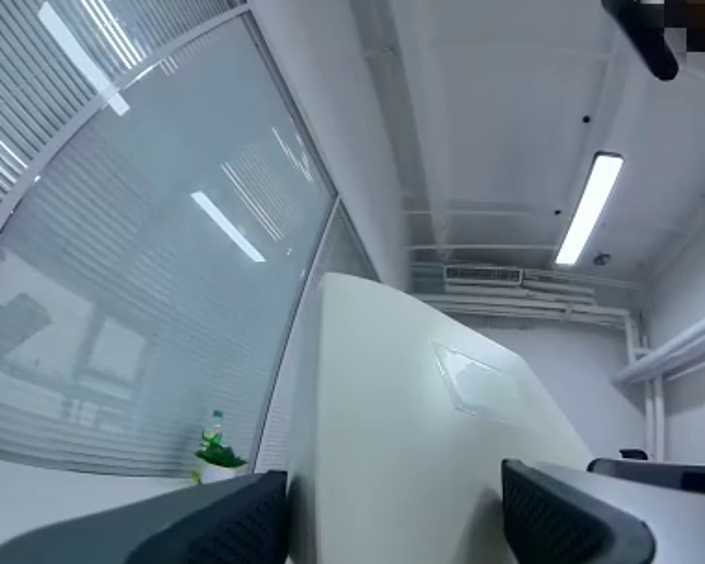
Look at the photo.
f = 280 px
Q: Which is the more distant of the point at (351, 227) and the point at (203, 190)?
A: Between the point at (351, 227) and the point at (203, 190), the more distant from the lens is the point at (351, 227).
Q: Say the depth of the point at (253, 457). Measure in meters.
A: The z-distance from the camera to the point at (253, 457) is 0.99 meters.
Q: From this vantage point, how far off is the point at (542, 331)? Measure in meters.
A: The distance from the camera to the point at (542, 331) comes out to 2.92 meters.
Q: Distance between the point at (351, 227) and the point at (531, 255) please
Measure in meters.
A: The real-world distance between the point at (351, 227) and the point at (531, 255) is approximately 2.30 meters.
